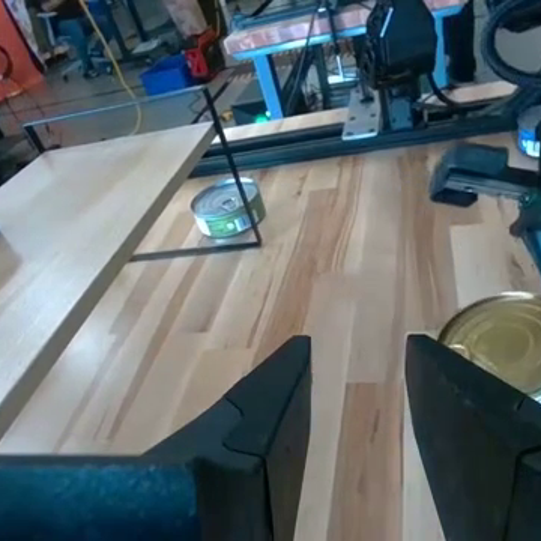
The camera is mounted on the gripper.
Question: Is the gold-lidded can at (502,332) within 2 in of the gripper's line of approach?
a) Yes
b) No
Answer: b)

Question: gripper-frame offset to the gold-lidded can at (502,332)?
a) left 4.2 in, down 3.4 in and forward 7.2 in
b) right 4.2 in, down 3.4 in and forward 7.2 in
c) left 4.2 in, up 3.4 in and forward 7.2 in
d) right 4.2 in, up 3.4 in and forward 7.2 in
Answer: b)

